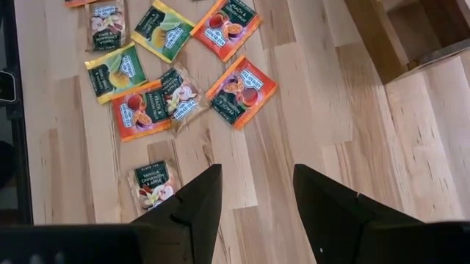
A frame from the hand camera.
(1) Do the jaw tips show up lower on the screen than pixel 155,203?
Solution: No.
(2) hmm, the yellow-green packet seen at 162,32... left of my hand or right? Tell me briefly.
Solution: Hmm, left.
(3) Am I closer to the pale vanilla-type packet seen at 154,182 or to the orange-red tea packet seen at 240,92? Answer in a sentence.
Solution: It would be the orange-red tea packet.
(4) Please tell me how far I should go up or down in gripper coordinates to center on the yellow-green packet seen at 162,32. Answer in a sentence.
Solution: Go 7.0cm up.
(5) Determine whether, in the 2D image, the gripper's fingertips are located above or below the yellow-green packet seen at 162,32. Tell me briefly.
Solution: In the 2D image, the gripper's fingertips are below the yellow-green packet seen at 162,32.
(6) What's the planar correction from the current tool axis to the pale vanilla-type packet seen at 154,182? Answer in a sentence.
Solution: Shift 12.1cm left and 11.4cm down.
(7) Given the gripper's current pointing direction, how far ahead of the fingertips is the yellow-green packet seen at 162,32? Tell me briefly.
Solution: About 25.8cm.
